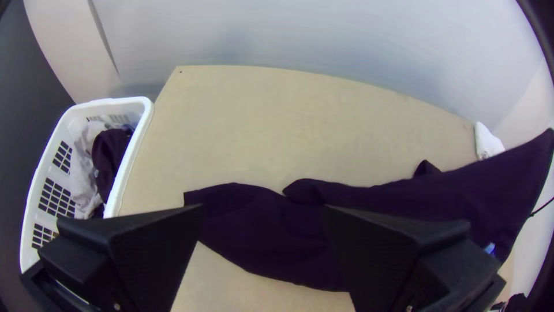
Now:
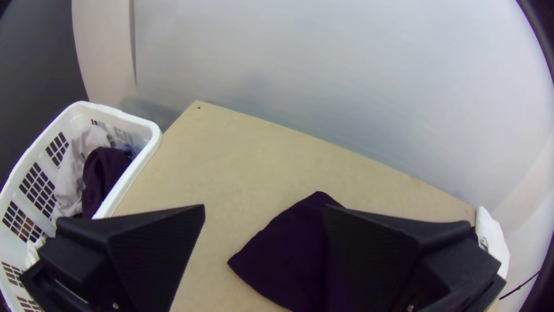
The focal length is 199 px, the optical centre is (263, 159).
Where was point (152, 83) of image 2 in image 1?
[133, 65]
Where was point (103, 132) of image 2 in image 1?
[100, 123]
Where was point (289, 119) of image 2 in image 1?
[269, 61]
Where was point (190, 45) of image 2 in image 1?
[158, 21]
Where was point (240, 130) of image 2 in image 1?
[223, 80]
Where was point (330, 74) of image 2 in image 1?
[297, 11]
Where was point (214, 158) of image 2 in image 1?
[204, 109]
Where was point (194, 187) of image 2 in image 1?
[192, 139]
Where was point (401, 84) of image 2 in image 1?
[370, 9]
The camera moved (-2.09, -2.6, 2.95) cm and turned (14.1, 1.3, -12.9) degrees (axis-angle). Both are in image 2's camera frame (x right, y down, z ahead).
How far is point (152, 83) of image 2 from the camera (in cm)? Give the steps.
Match in image 1: (133, 65)
Lens distortion: too large to triangulate
Estimated depth ≈ 61.0 cm
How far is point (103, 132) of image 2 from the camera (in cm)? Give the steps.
Match in image 1: (100, 123)
Lens distortion: too large to triangulate
Estimated depth ≈ 38.0 cm
